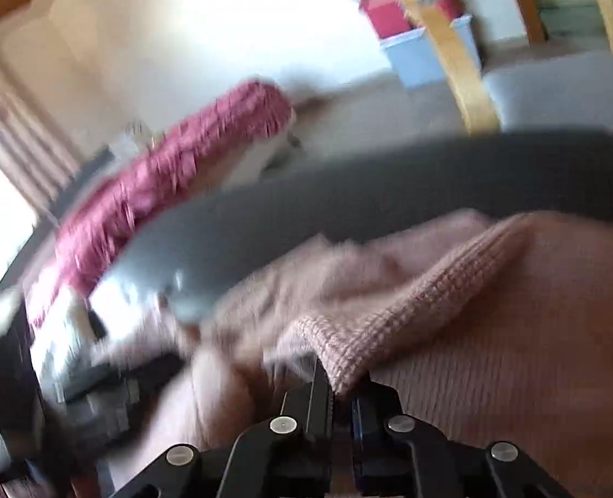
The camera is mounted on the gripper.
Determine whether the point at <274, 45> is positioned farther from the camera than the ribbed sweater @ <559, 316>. Yes
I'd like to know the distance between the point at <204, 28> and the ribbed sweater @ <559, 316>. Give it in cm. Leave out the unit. 280.7
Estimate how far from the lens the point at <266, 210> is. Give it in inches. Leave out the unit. 15.7
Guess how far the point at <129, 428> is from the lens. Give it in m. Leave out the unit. 0.184
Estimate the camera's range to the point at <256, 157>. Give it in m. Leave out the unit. 1.702
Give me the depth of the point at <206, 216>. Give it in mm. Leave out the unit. 508
